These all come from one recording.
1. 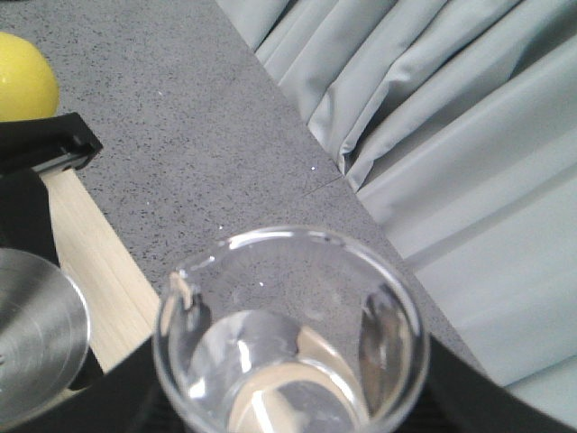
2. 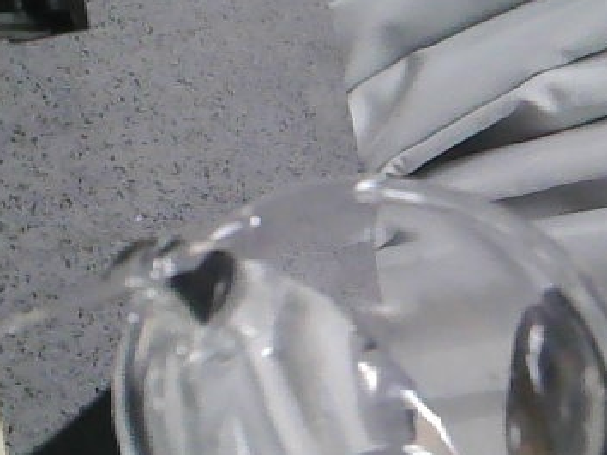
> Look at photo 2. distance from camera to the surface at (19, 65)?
I'd say 33.6 cm.
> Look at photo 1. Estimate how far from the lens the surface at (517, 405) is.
Looks like 6.9 cm.
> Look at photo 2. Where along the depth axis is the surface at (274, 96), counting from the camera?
I'd estimate 49.8 cm.
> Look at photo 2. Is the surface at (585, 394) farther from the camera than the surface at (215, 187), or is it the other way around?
the surface at (215, 187)
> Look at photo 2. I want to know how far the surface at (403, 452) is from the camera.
Approximately 9.0 cm.
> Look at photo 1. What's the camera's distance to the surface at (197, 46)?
51.4 cm, roughly.
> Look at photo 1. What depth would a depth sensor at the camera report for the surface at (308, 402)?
Depth: 10.2 cm.
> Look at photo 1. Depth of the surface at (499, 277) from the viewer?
52.1 cm.
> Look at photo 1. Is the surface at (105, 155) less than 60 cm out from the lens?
yes
